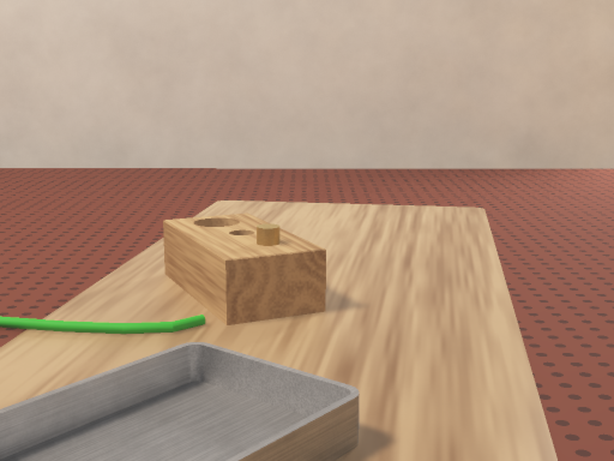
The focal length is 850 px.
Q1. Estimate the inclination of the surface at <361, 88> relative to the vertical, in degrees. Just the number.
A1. 0

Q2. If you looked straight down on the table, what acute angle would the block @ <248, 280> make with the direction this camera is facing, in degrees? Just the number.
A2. 25

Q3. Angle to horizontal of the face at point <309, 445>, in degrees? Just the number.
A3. 90

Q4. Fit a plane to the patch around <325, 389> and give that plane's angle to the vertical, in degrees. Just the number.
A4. 1

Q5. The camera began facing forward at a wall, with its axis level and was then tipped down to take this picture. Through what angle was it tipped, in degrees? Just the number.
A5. 12

